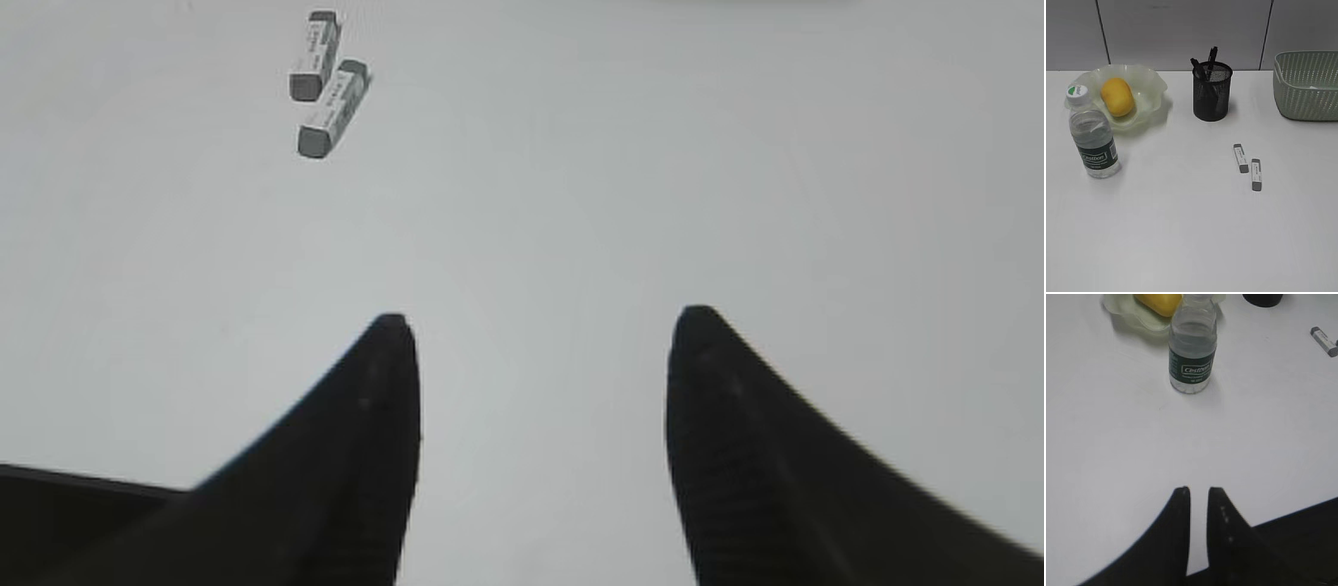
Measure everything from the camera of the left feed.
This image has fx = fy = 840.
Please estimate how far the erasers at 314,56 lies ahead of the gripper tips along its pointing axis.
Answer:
347 mm ahead.
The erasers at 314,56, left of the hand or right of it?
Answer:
From what I can see, left.
